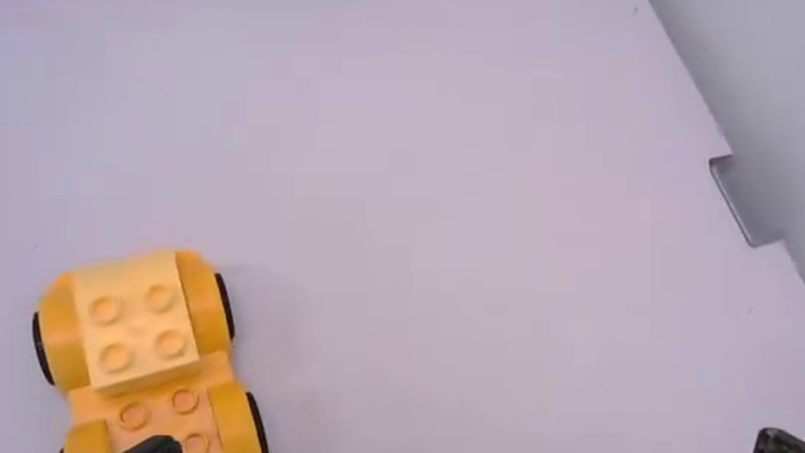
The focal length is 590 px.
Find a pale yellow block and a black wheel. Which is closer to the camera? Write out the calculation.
Pale yellow block: at (128, 300), depth ≈ 19.1 cm
Black wheel: at (257, 416), depth ≈ 21.4 cm
Comparison: 19.1 < 21.4
Closer: pale yellow block
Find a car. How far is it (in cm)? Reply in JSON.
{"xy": [131, 334], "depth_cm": 18.7}
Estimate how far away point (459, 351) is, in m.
0.270
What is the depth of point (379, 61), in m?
0.316
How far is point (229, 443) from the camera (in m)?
0.193
